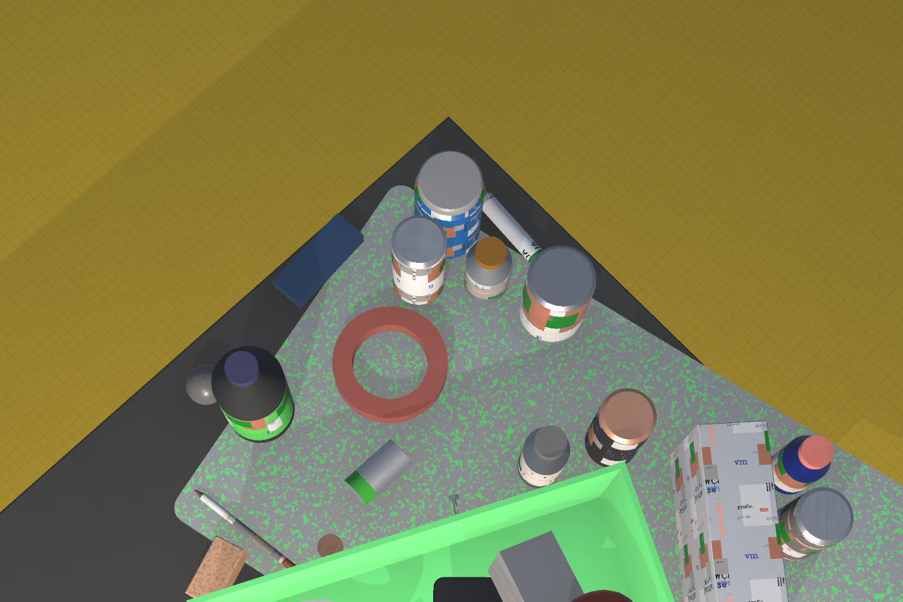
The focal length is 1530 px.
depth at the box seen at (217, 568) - 1.45 metres
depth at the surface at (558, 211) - 2.43 metres
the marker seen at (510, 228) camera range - 1.57 metres
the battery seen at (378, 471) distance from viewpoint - 1.48 metres
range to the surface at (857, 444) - 2.34 metres
